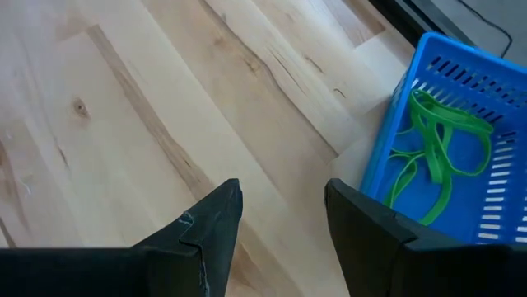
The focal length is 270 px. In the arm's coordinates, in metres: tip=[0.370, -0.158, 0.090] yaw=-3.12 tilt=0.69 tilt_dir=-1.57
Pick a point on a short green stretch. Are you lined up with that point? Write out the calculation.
Short green stretch: pixel (478, 127)
Spot straight below the gripper: (274, 213)
Offset right in the image ≈ 0.166 m
Offset up in the image ≈ 0.066 m
Image right, in the arm's axes = (cos(yaw), sin(yaw)) = (cos(-3.12), sin(-3.12)) = (-1.000, -0.022)
Image up, in the arm's axes = (-sin(yaw), cos(yaw)) = (0.022, -1.000)
Move = offset right * image right + offset up * image up = 0.166 * (-1.000, -0.022) + 0.066 * (0.022, -1.000) = (-0.165, -0.070) m
Target = tip + move = (0.370, -0.158) + (-0.165, -0.070) = (0.205, -0.228) m
Distance to move = sqrt((-0.165)^2 + (-0.070)^2) = 0.179 m
Lined up (within 0.02 m)? 0.179 >= 0.02, so no
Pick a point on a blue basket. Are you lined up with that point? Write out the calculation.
Blue basket: pixel (473, 81)
Spot straight below the gripper: (274, 213)
Offset right in the image ≈ 0.146 m
Offset up in the image ≈ 0.091 m
Image right, in the arm's axes = (cos(yaw), sin(yaw)) = (cos(-3.12), sin(-3.12)) = (-1.000, -0.022)
Image up, in the arm's axes = (-sin(yaw), cos(yaw)) = (0.022, -1.000)
Move = offset right * image right + offset up * image up = 0.146 * (-1.000, -0.022) + 0.091 * (0.022, -1.000) = (-0.144, -0.094) m
Target = tip + move = (0.370, -0.158) + (-0.144, -0.094) = (0.226, -0.252) m
Distance to move = sqrt((-0.144)^2 + (-0.094)^2) = 0.172 m
Lined up (within 0.02 m)? 0.172 >= 0.02, so no
